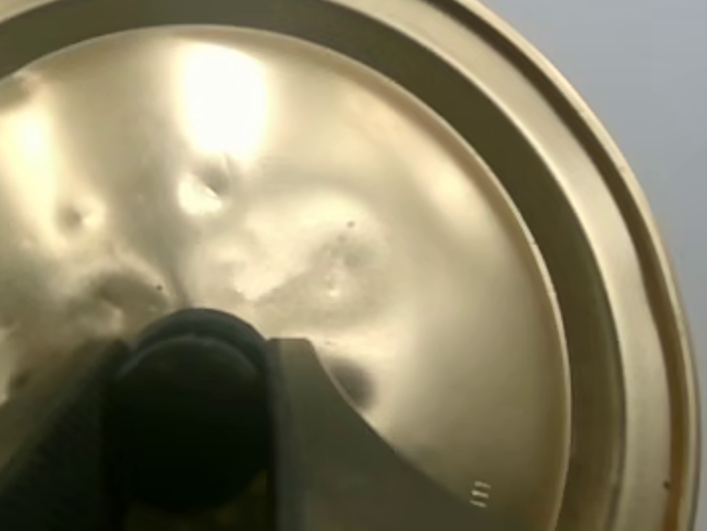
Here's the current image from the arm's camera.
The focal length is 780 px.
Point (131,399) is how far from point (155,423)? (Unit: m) 0.005 m.
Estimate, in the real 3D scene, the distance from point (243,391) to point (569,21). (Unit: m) 0.234 m.
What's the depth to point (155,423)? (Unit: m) 0.121 m.
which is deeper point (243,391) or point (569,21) Point (569,21).
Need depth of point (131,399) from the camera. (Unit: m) 0.120 m.
